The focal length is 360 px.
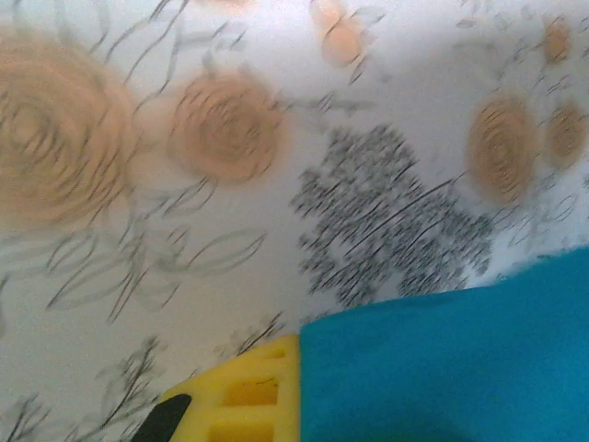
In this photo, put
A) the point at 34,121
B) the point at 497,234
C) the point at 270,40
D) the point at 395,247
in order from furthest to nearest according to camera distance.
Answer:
the point at 497,234
the point at 395,247
the point at 270,40
the point at 34,121

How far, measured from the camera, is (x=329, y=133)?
0.102m

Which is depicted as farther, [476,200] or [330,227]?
[476,200]

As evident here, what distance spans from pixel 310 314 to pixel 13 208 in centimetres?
7.5

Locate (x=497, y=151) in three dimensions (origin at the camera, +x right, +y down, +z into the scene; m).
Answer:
(0.075, -0.026, 0.134)

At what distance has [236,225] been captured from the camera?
9.2 cm

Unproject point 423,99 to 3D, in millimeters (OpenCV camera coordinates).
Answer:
(41, -40, 116)

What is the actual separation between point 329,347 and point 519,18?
0.139m

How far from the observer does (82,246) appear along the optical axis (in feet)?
0.255

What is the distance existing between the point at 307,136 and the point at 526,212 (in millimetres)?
103

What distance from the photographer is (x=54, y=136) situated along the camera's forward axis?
7.4 centimetres

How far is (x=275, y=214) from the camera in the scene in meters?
0.097

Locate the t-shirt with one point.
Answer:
[460,359]

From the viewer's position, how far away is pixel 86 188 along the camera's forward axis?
0.077 m

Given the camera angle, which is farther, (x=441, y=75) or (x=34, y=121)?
(x=441, y=75)

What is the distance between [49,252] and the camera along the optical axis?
0.247 feet

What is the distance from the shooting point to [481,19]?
4.91 inches

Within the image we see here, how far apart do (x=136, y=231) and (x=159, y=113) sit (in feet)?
0.091
